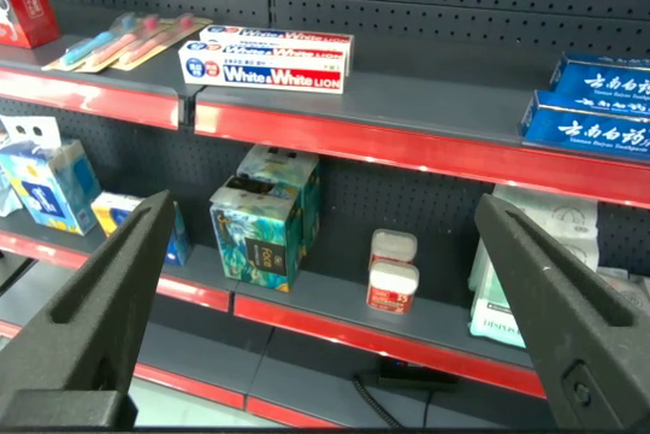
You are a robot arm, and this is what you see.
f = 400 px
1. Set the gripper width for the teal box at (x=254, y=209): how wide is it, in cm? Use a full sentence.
For the teal box at (x=254, y=209), the width is 14.3 cm.
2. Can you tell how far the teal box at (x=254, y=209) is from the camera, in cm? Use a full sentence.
Along the camera's viewing axis, the teal box at (x=254, y=209) is 62.7 cm out.
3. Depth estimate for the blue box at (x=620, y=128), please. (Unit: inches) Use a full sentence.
The depth of the blue box at (x=620, y=128) is 14.8 in.
